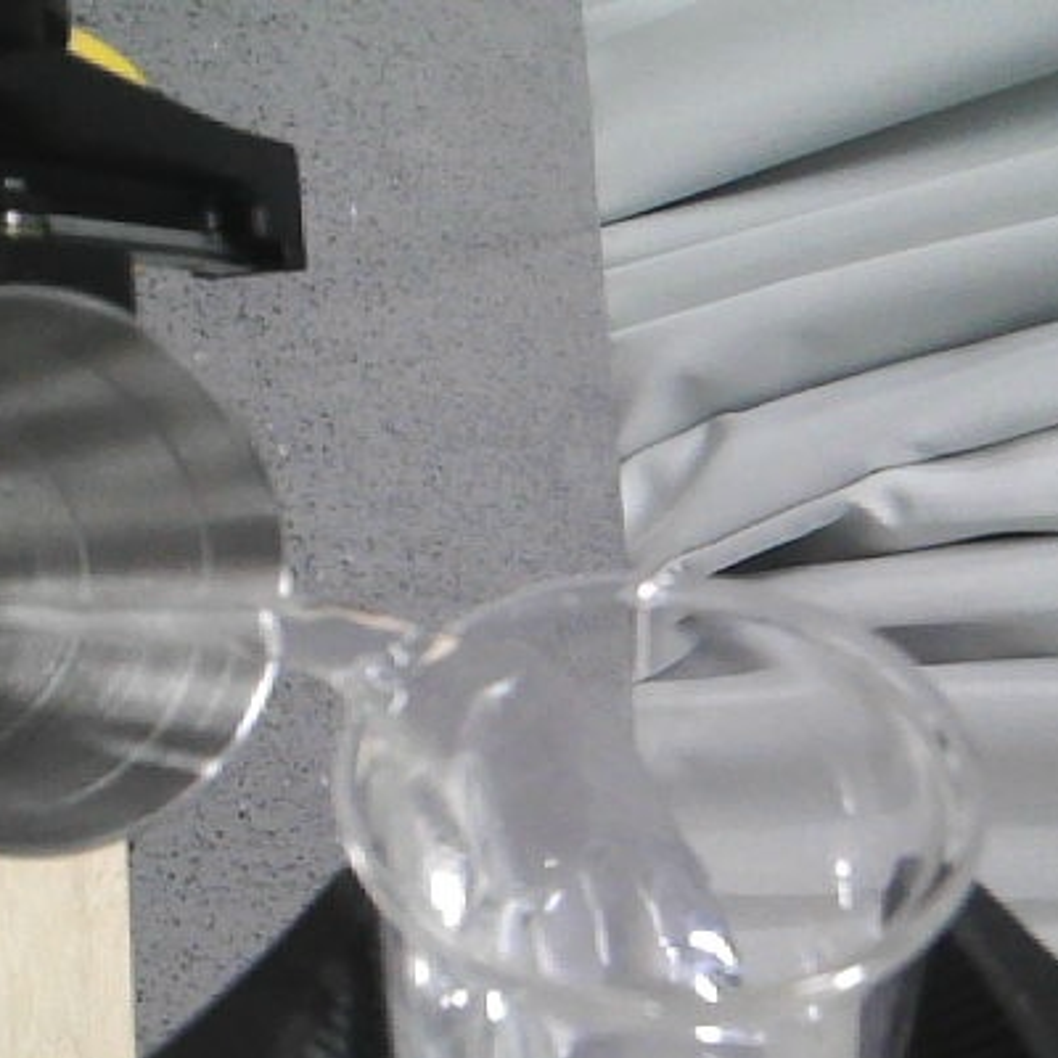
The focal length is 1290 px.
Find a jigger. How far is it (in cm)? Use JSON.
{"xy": [14, 450], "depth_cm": 11.4}
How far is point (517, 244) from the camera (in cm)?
56.8
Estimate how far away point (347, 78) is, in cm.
47.0
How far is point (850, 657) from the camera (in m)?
0.138
